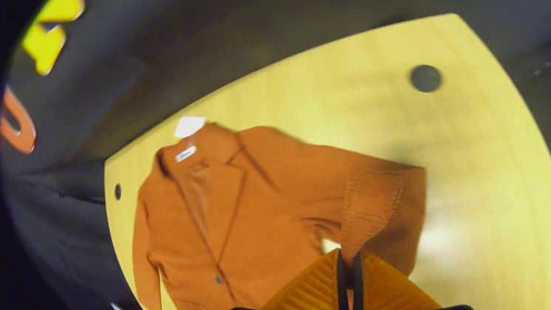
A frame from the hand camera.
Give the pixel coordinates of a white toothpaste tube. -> Not in frame
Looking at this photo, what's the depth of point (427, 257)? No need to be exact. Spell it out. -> Twenty-four centimetres
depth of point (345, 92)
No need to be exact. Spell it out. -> Thirty-six centimetres
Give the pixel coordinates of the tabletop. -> (488, 174)
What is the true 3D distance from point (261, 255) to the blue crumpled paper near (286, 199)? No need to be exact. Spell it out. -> Can't see any blue crumpled paper
